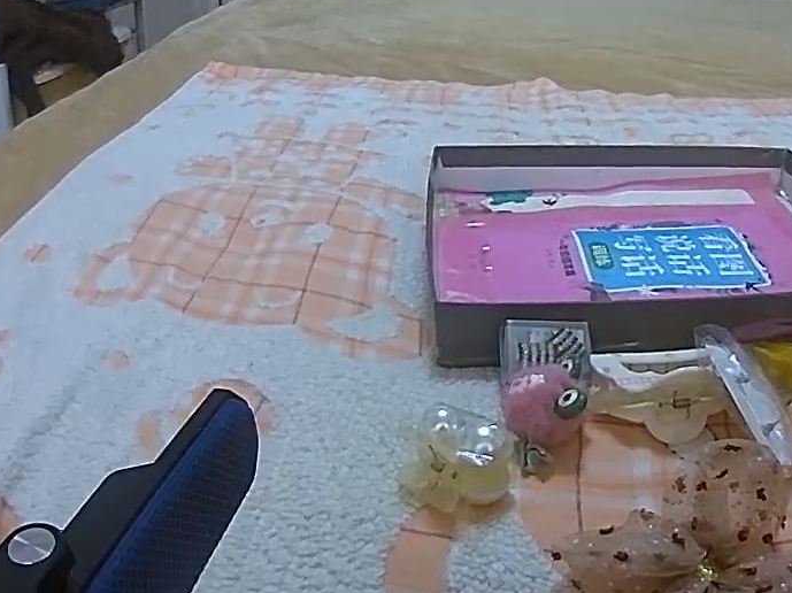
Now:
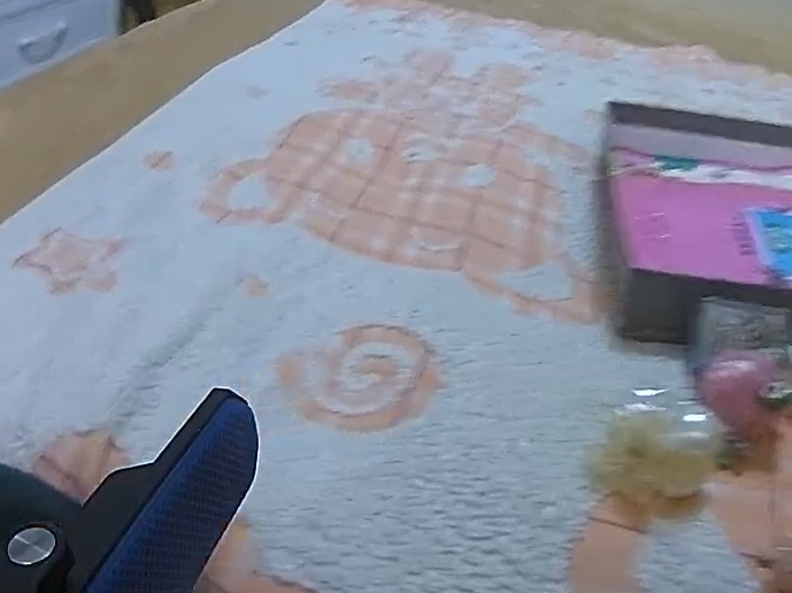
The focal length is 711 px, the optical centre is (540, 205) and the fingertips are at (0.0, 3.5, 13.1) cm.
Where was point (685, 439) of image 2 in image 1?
[476, 451]
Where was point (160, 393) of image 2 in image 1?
[40, 459]
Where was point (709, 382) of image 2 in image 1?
[508, 397]
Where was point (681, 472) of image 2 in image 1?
[478, 482]
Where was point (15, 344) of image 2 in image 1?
out of view
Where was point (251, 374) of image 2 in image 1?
[114, 435]
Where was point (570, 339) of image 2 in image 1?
[392, 374]
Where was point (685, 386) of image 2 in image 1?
[494, 405]
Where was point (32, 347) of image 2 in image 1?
out of view
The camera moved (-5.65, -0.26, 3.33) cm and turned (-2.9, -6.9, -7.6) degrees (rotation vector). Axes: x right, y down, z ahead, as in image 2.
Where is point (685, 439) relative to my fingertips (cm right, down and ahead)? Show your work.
In image 1: (476, 451)
Lens distortion: too large to triangulate
Estimated depth ≈ 24.4 cm
Right of the camera ≈ 5.2 cm
Down from the camera ≈ 8.5 cm
Offset = (right, down, depth) − fingertips = (5.2, 8.5, 24.4) − (0.0, 3.5, 13.1) = (5.2, 5.0, 11.3) cm
Would the fingertips close on that exact spot? no
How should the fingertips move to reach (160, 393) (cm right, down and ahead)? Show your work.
In image 1: (40, 459)
Lens distortion: too large to triangulate
Estimated depth ≈ 24.8 cm
Right of the camera ≈ -15.2 cm
Down from the camera ≈ 7.5 cm
Offset = (right, down, depth) − fingertips = (-15.2, 7.5, 24.8) − (0.0, 3.5, 13.1) = (-15.2, 4.0, 11.7) cm
Would the fingertips close on that exact spot? no
